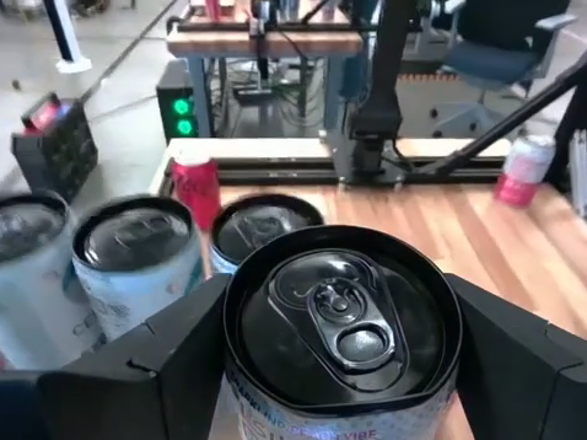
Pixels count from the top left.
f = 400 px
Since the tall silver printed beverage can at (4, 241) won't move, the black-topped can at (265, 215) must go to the left in the image to meet it.
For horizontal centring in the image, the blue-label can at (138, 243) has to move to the right.
